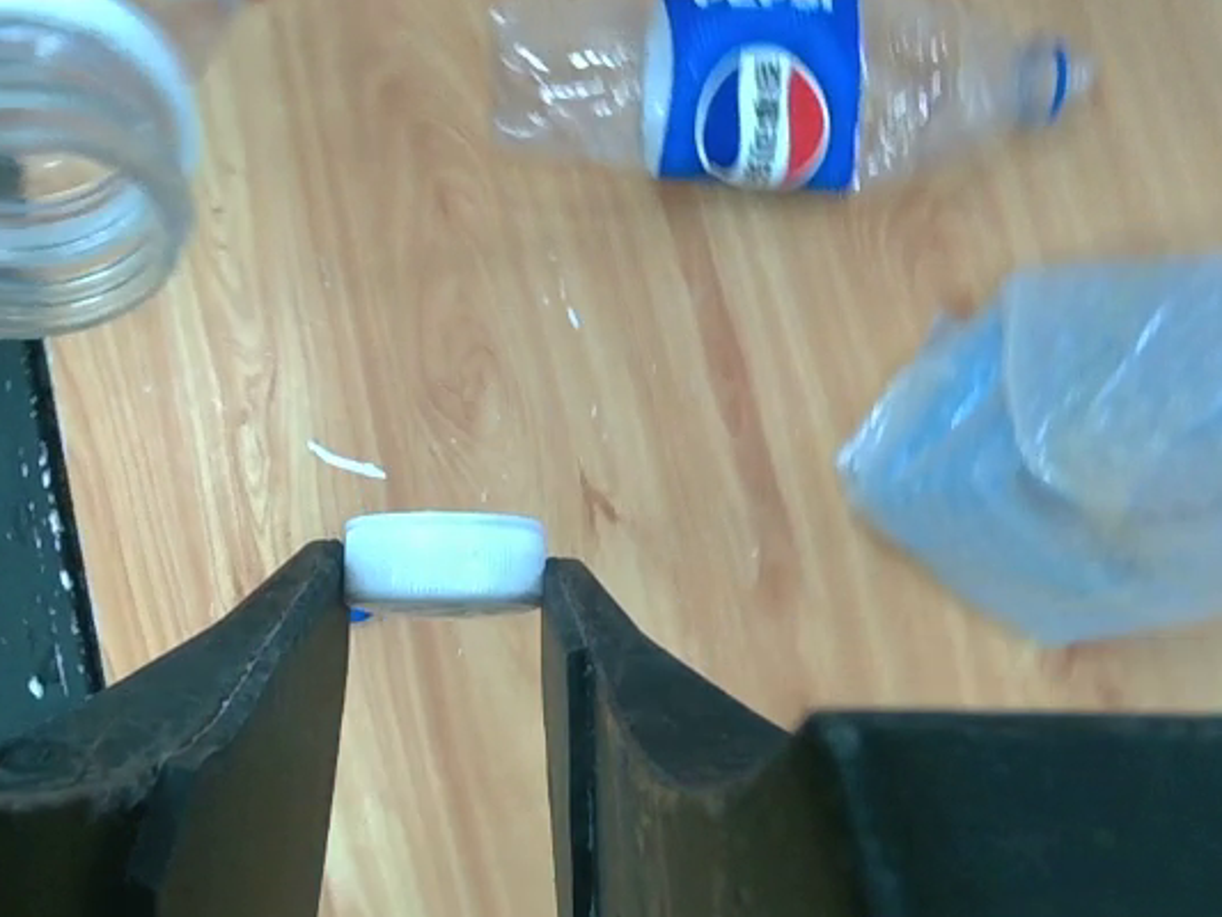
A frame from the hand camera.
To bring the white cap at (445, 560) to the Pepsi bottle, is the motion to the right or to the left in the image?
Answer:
Right.
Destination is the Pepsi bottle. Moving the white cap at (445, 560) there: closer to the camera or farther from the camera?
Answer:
Farther.
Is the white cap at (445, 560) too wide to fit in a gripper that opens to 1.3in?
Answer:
No.
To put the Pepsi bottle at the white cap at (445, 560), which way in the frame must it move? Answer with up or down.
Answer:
Down.
